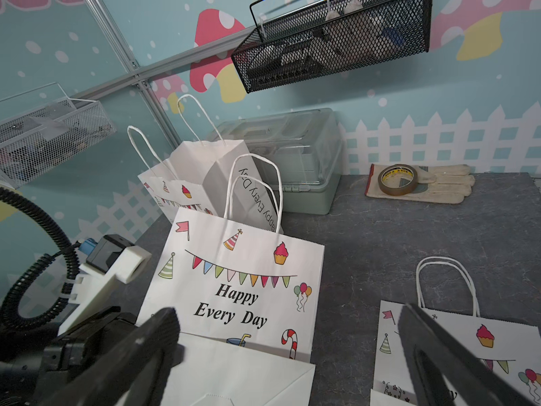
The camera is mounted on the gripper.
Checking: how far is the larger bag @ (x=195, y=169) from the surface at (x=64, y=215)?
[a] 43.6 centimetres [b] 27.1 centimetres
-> a
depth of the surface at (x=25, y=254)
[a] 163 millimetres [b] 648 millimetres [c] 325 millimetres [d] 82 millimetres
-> b
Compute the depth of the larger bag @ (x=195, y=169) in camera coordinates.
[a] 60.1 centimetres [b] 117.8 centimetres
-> a
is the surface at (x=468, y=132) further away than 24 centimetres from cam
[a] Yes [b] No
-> a
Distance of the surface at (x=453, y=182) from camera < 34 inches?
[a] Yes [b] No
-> a
